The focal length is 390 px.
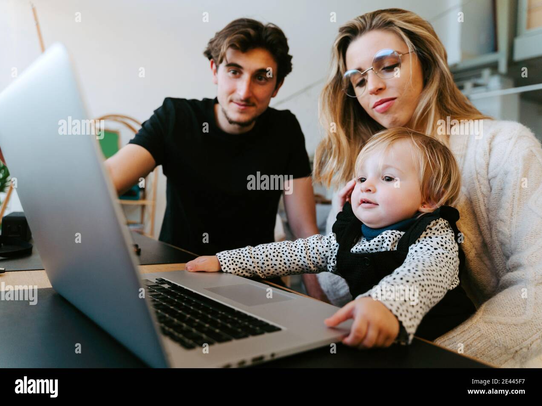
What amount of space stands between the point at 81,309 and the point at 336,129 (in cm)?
93

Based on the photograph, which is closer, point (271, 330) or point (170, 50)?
point (271, 330)

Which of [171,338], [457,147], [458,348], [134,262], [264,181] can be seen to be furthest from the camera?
[264,181]

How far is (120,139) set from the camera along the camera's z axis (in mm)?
3301

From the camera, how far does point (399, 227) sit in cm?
76

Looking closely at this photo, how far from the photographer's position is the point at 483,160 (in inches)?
35.1

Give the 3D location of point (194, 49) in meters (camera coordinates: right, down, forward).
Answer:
(-0.68, -1.37, 3.45)

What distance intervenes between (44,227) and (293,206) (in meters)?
1.03

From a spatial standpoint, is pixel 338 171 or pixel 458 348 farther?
pixel 338 171

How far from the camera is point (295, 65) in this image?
3751 millimetres

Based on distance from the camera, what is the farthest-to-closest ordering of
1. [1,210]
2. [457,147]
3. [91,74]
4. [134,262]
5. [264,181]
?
[91,74] → [1,210] → [264,181] → [457,147] → [134,262]

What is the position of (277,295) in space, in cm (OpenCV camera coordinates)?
(1, 15, 63)

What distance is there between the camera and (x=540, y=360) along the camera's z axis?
70 cm

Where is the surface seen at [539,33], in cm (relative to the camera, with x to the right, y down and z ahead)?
(214, -135, 310)

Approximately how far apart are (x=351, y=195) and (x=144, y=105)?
291 centimetres

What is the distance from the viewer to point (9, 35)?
2.82 meters

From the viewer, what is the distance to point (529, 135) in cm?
86

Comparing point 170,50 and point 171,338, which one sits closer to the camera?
point 171,338

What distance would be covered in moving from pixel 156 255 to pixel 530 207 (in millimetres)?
845

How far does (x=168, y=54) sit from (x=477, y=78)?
8.89 ft

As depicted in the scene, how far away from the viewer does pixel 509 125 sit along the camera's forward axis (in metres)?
0.90

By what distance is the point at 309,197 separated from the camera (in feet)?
4.96

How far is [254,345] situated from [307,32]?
12.2 ft
